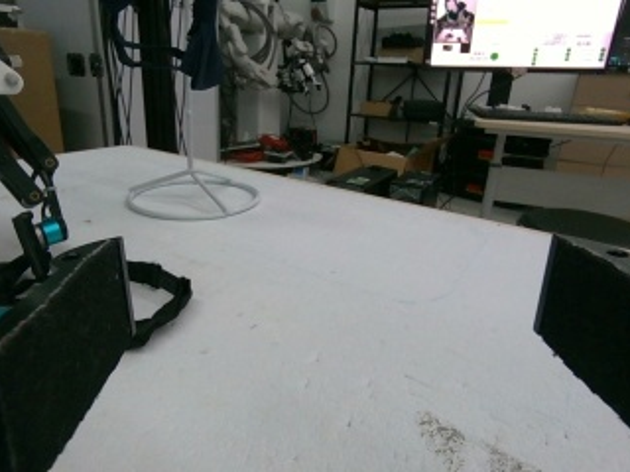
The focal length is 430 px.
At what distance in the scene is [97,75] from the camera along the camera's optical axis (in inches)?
82.37

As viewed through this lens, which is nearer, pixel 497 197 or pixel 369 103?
pixel 497 197

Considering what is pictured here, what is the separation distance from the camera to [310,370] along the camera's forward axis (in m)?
0.205

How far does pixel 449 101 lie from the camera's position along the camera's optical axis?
302.6 centimetres

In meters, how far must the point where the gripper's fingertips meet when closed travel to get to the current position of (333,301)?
0.157

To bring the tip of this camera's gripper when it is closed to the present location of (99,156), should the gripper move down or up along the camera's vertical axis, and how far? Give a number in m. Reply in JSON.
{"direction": "up", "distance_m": 0.125}

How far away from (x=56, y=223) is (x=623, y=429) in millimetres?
304

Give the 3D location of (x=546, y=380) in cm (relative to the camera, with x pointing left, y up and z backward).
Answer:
(-10.9, -6.9, -20.9)

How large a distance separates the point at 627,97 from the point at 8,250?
249.9 cm

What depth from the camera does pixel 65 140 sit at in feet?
7.672

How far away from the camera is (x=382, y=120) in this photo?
3311 millimetres

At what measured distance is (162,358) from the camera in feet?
0.668

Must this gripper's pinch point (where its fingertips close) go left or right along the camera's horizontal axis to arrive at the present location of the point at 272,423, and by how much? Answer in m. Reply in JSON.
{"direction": "left", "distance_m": 0.019}

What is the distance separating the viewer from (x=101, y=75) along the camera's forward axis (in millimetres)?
2084

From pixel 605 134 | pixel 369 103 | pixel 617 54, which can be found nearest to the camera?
pixel 605 134

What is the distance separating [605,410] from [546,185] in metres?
1.729

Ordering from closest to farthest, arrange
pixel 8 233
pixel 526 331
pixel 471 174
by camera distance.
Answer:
pixel 526 331 → pixel 8 233 → pixel 471 174

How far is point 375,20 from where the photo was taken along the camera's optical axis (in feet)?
10.191

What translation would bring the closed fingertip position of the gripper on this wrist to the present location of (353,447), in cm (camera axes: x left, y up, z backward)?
(-1.3, -7.5, -5.2)

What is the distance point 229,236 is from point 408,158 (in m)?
2.315

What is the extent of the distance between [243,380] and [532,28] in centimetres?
172.1

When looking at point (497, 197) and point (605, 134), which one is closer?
point (605, 134)

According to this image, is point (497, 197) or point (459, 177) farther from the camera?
point (459, 177)

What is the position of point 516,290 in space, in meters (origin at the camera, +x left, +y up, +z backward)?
(-0.135, -0.036, -0.296)

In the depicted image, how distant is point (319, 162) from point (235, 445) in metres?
3.290

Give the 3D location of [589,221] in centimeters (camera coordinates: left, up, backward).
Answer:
(-72.6, 3.9, -117.6)

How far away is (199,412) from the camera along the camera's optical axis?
0.175 metres
